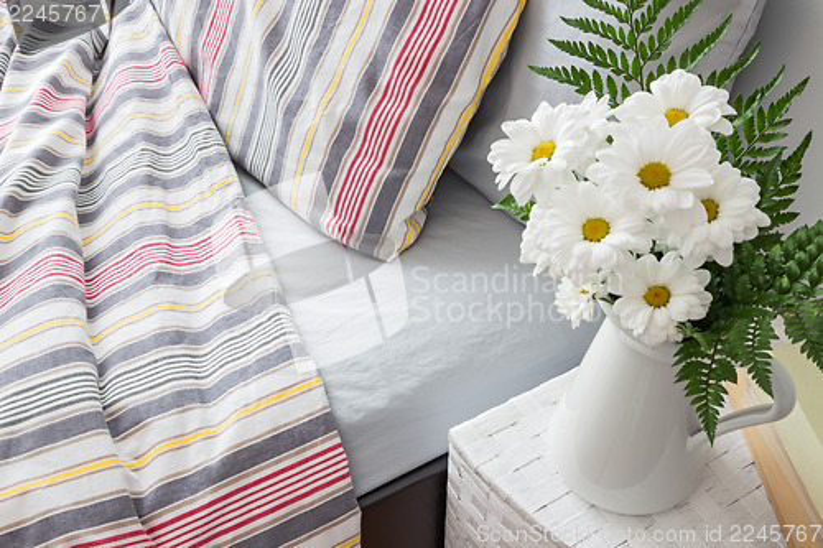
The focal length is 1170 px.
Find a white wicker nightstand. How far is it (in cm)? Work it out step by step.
Position in the image: (558, 517)
Endpoints: (450, 471), (776, 520)
Size in the image = √((776 - 450)² + (520 - 471)²) = 330 px
Real size ≈ 32.7 cm
Distance from the camera = focal length · real size / size in the image = 1170 · 32.7 / 330 = 115.9 cm
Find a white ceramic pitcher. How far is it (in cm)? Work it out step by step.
Position in the image: (641, 425)
Endpoints: (552, 443), (795, 397)
Size in the image = √((795 - 552)² + (443 - 397)²) = 247 px
Real size ≈ 22.7 cm
Distance from the camera = focal length · real size / size in the image = 1170 · 22.7 / 247 = 107.5 cm
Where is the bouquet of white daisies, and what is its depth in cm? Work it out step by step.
Position in the image: (631, 203)
Endpoints: (565, 104), (703, 315)
Size in the image = √((703 - 565)² + (315 - 104)²) = 252 px
Real size ≈ 19.8 cm
Distance from the camera = focal length · real size / size in the image = 1170 · 19.8 / 252 = 91.9 cm
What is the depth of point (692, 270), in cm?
92.9
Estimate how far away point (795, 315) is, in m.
0.906
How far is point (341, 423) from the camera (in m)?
1.233
